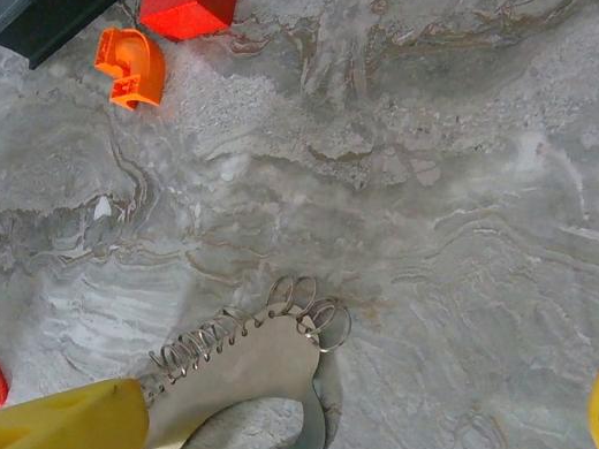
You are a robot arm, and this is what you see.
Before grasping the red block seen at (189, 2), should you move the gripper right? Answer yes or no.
no

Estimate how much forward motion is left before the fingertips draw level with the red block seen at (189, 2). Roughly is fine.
25 centimeters

